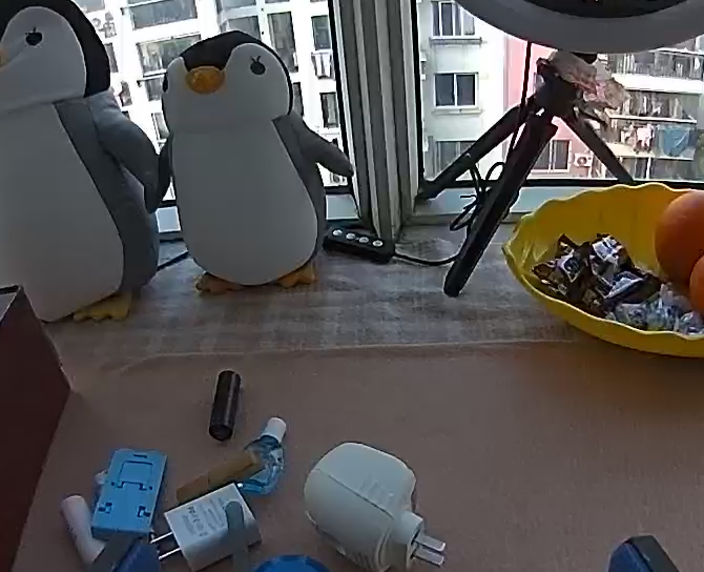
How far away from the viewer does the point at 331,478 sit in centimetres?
32.3

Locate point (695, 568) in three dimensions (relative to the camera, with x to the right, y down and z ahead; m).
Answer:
(0.193, 0.154, 0.302)

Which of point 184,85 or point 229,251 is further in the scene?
point 229,251

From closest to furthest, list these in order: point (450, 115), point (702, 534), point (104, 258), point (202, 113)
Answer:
point (702, 534) < point (202, 113) < point (104, 258) < point (450, 115)

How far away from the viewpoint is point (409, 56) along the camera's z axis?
1.726 feet

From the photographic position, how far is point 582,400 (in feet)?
1.373

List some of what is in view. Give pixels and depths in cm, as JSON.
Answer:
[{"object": "tripod", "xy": [538, 124], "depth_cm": 48.1}, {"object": "blue phone stand", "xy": [130, 489], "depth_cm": 37.4}, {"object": "black cylinder", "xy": [227, 403], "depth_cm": 43.2}, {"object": "white charger", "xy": [210, 526], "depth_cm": 33.9}, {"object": "yellow bowl", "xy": [694, 345], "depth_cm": 39.0}]

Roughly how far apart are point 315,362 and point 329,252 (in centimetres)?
15.1

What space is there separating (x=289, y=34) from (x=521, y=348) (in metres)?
0.344

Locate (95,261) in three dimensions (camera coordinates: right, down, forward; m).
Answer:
(-0.223, -0.025, 0.533)

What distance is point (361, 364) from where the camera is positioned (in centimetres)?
47.0

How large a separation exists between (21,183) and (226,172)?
179mm

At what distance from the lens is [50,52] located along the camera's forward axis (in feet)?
1.528

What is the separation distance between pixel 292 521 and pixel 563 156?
456 mm

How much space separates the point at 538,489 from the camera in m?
0.362

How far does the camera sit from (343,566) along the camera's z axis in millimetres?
335

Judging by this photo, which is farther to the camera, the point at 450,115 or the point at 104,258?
the point at 450,115

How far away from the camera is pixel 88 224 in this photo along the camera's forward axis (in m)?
0.520
